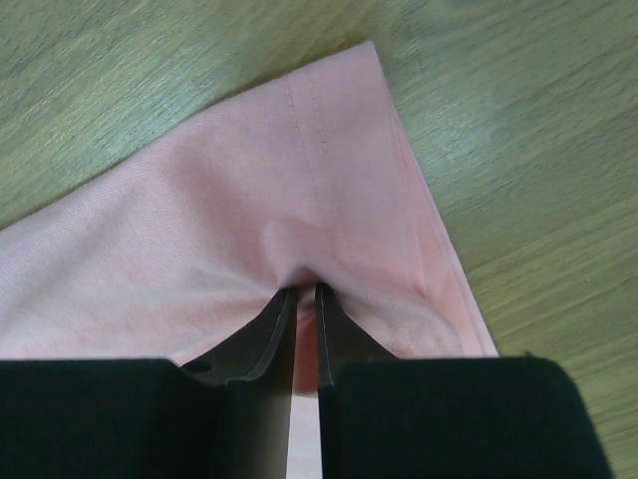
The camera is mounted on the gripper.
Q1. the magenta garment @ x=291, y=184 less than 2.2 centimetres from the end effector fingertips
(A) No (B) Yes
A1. A

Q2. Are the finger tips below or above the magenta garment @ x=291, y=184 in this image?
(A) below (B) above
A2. A

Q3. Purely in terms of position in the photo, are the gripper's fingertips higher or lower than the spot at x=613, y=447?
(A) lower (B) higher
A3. B

